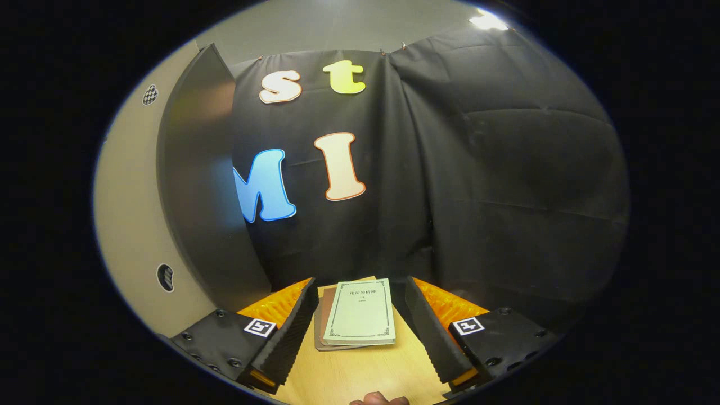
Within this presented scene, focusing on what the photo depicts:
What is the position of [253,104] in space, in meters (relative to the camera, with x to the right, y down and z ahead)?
(-0.451, -0.489, 0.543)

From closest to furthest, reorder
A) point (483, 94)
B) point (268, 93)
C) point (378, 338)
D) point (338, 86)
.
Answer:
point (378, 338), point (483, 94), point (268, 93), point (338, 86)

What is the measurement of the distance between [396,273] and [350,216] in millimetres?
394

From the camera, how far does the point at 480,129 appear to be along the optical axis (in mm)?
483

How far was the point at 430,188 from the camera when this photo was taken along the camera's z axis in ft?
2.282

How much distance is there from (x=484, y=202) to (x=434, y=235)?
0.276 m

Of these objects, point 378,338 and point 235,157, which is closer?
point 378,338

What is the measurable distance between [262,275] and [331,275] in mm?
344

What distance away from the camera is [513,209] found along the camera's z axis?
444 millimetres

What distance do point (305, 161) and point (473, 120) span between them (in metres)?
0.676

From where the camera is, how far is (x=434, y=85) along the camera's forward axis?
559mm

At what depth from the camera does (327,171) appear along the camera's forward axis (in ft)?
2.306

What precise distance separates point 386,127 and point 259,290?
848 mm

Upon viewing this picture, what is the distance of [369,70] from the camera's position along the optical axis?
68.3 cm

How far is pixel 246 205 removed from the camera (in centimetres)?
59.9

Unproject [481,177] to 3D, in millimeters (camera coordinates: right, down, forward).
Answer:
(433, -120, 535)

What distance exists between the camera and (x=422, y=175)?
0.708 metres

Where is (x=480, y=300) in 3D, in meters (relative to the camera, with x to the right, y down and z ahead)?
(0.521, 0.462, 0.551)

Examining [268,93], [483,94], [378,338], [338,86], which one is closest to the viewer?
[378,338]

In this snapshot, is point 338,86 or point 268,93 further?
point 338,86

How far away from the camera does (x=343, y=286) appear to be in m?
0.538

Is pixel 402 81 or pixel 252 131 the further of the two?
pixel 402 81

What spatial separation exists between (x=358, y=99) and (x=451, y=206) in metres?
0.673
